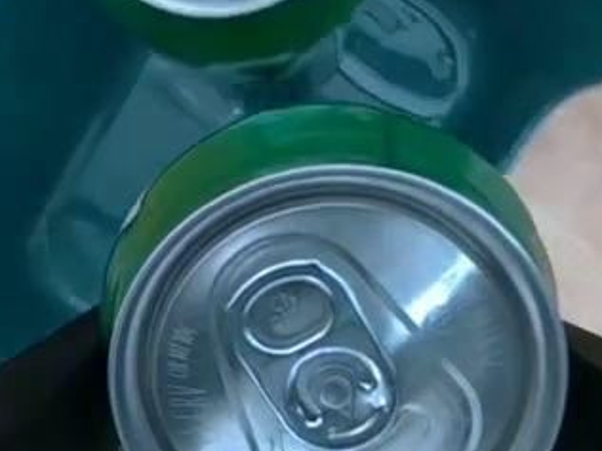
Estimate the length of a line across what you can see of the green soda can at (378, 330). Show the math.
Actual size ~ 5.8 cm
Opposite edges: (109, 330), (562, 330)
Size in pixels = 562 - 109 = 453 px
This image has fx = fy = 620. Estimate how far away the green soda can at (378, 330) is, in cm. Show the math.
Distance from the camera = focal length * actual size / size in pixels = 620 * 5.8 / 453 = 7.9 cm
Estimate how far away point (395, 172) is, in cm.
7.6
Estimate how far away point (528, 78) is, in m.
0.20
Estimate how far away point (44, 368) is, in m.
0.08
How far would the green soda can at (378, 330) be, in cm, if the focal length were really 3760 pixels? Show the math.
Distance from the camera = focal length * actual size / size in pixels = 3760 * 5.8 / 453 = 48.1 cm
